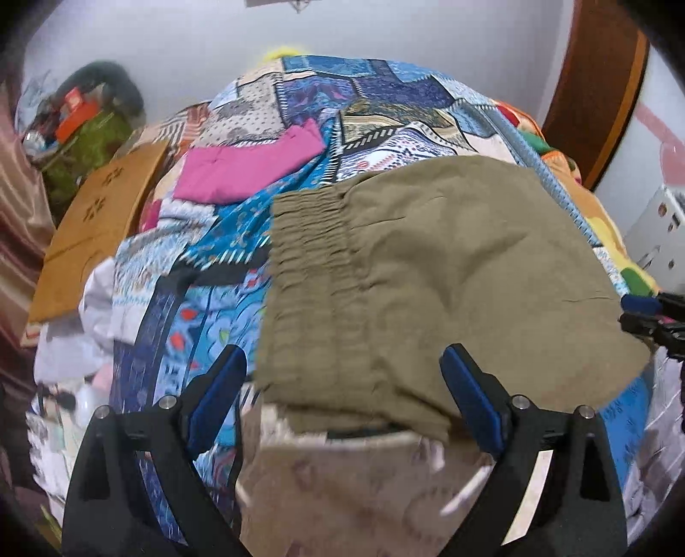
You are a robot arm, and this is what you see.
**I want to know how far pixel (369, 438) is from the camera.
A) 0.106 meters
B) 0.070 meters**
A) 0.106 meters

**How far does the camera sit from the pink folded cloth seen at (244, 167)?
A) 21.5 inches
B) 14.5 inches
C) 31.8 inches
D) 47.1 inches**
B) 14.5 inches

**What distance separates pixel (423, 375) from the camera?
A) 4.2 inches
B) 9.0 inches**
A) 4.2 inches

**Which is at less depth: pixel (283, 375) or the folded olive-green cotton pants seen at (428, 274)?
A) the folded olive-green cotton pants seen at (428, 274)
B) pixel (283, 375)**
B) pixel (283, 375)

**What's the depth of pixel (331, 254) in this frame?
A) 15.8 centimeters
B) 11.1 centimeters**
A) 15.8 centimeters

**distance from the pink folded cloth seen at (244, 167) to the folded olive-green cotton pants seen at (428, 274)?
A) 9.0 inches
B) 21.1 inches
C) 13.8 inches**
C) 13.8 inches

